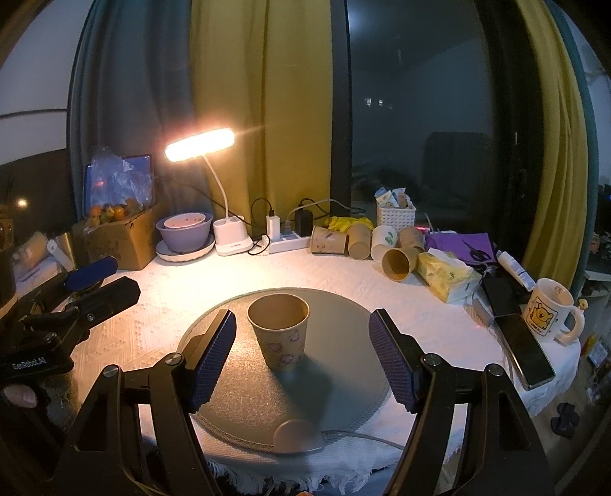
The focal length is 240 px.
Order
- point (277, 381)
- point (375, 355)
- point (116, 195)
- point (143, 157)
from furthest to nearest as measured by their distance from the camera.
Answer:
point (143, 157), point (116, 195), point (375, 355), point (277, 381)

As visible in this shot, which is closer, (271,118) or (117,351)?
(117,351)

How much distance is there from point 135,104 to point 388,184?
2.850 ft

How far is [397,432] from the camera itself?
18.3 cm

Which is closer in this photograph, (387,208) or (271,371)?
(271,371)

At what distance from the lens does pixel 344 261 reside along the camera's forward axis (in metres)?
0.562

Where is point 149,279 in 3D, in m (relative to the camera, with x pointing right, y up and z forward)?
(-0.365, -0.071, 0.472)

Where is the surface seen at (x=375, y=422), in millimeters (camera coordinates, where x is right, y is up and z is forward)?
(82, -192, 201)

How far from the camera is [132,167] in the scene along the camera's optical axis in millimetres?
521

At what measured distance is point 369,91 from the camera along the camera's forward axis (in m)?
0.588

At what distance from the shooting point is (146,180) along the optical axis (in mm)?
559

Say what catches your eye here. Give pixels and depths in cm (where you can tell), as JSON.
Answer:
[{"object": "cup", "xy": [280, 330]}, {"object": "round mat", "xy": [343, 381], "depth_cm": 25.7}]

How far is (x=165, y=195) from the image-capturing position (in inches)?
25.38

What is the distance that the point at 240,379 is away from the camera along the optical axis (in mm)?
261

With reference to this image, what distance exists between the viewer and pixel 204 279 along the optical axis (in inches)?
19.25

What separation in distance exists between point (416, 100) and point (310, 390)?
86.9 cm

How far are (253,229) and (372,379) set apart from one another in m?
0.529

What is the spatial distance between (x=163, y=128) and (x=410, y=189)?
2.780ft
